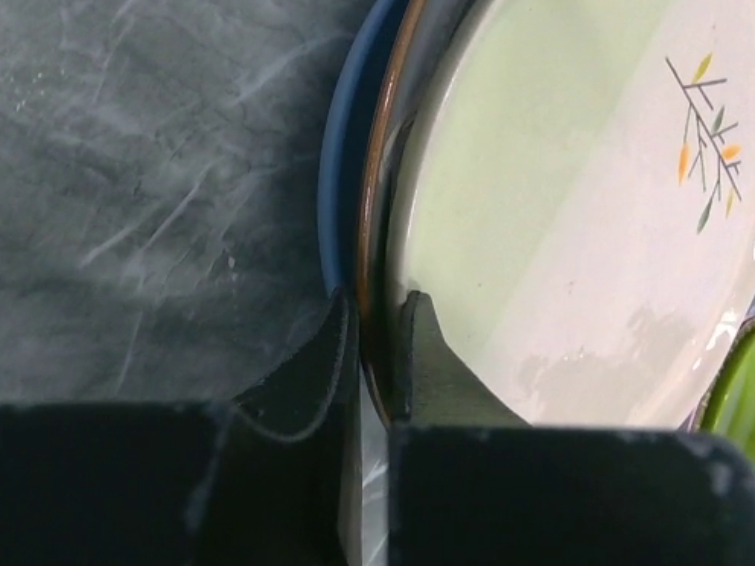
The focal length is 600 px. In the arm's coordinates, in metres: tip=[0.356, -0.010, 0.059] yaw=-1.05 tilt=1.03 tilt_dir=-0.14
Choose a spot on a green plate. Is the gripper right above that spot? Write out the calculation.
Green plate: at (746, 400)
Where the gripper would land: (284, 274)
Gap right in the picture ~ 0.388 m
Gap up in the picture ~ -0.149 m
Picture right, in the arm's axes = (cos(yaw), sin(yaw)) = (cos(-1.05), sin(-1.05)) = (0.498, -0.867)
Picture up, in the arm's axes = (-sin(yaw), cos(yaw)) = (0.867, 0.498)
Move = gap right * picture right + gap up * picture up = 0.388 * (0.498, -0.867) + (-0.149) * (0.867, 0.498) = (0.064, -0.411) m
Target = tip + move = (0.356, -0.010) + (0.064, -0.411) = (0.420, -0.421) m
Distance to move = sqrt(0.064**2 + (-0.411)**2) = 0.416 m
Lined up (within 0.02 m)? 0.416 >= 0.02, so no
